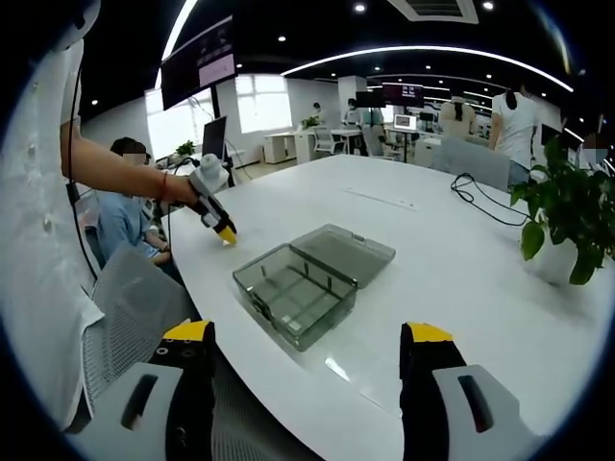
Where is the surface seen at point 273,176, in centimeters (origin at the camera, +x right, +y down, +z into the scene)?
(-17.2, -28.5, 95.1)

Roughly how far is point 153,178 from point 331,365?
0.438m

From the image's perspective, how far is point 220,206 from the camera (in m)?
0.454

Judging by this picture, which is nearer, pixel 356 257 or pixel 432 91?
pixel 356 257

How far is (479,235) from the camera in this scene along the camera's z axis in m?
0.387

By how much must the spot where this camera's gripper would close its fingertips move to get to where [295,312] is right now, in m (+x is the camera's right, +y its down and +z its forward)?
(-0.023, 0.053, 0.158)

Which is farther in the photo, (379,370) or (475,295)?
(475,295)

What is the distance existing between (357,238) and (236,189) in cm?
64.1

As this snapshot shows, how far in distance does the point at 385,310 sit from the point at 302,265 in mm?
159

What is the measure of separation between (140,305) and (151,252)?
837mm

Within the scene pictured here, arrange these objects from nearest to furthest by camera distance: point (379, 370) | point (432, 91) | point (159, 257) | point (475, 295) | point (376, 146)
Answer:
point (379, 370) → point (475, 295) → point (159, 257) → point (376, 146) → point (432, 91)

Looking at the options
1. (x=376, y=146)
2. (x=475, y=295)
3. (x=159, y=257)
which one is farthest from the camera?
(x=376, y=146)

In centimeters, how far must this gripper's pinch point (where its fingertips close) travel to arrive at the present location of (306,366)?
13.0

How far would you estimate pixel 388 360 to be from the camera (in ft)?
0.661

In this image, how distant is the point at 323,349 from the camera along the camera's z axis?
0.229 meters

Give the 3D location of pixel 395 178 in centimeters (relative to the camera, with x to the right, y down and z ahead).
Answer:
(37.3, -24.4, 79.5)

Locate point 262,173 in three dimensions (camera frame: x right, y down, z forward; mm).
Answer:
(-956, -1284, 4035)

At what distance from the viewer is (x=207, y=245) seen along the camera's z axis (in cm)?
46.7

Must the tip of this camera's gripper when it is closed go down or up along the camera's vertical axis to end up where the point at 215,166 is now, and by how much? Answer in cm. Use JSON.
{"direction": "up", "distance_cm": 19.5}

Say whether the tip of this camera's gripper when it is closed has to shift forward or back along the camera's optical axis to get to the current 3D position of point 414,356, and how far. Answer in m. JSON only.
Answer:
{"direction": "back", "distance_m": 0.023}

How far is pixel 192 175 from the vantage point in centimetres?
34.8

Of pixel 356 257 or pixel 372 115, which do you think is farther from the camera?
pixel 372 115

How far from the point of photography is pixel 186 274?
1.228 ft

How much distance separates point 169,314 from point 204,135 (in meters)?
1.105

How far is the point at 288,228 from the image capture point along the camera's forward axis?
50.1 centimetres

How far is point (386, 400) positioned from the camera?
157 mm

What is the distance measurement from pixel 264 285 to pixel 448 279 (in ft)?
1.077
